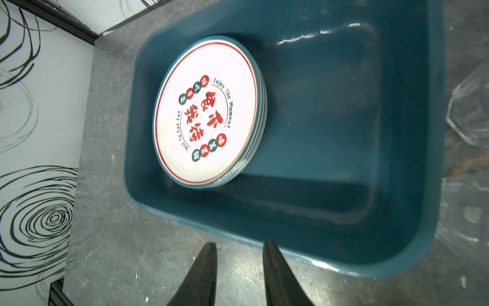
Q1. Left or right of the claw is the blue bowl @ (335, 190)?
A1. Right.

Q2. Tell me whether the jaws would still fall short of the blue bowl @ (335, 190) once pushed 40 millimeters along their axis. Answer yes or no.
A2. Yes.

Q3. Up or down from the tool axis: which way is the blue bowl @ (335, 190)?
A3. Down.

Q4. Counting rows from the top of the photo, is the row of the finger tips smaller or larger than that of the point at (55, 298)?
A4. Smaller.

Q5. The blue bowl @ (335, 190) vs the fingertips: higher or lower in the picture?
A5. Higher.

